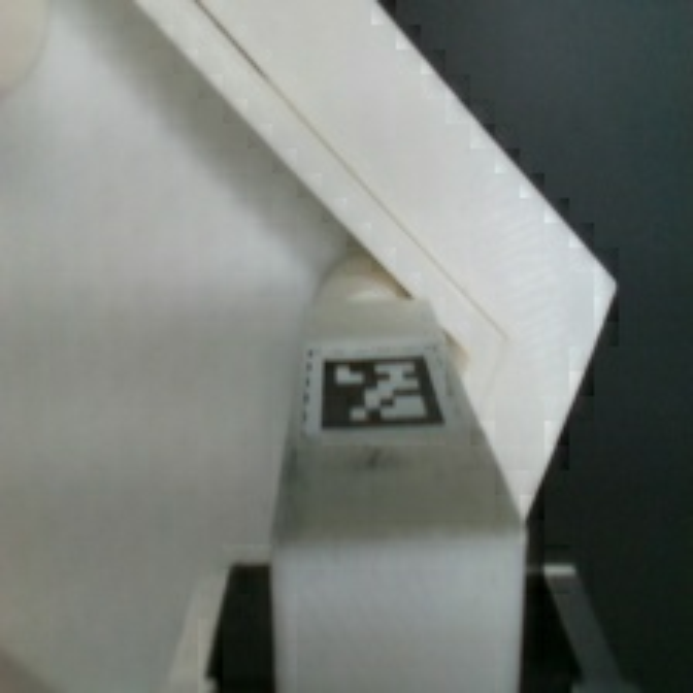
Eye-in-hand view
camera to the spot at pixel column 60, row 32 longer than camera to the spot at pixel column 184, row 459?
nope
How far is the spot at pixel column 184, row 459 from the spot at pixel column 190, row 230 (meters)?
~0.041 m
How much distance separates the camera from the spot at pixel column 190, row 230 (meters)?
~0.142 m
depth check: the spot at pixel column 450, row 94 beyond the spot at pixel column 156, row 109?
nope
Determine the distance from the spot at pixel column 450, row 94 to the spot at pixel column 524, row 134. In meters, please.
~0.041 m
